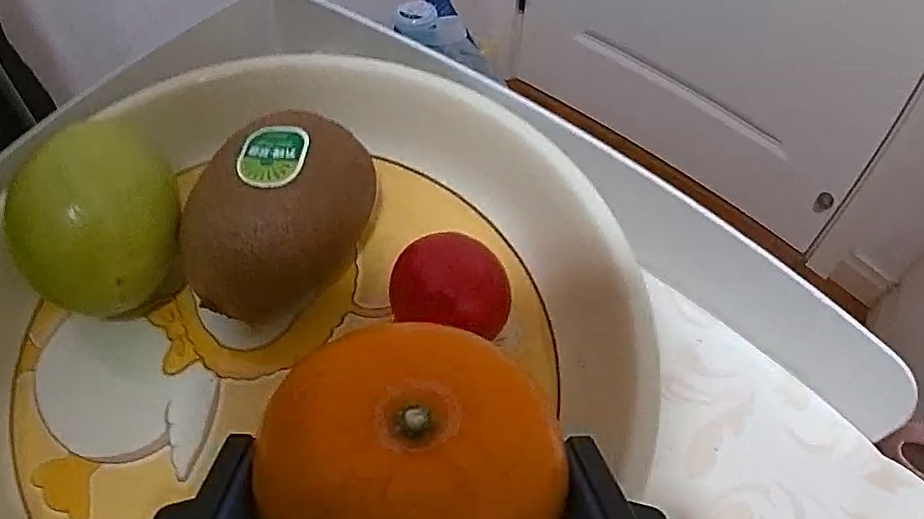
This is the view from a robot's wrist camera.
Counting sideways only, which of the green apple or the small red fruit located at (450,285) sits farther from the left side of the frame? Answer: the small red fruit
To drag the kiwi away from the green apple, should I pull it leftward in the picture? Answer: no
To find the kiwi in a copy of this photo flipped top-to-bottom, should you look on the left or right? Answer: left
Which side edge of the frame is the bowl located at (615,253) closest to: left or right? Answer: right
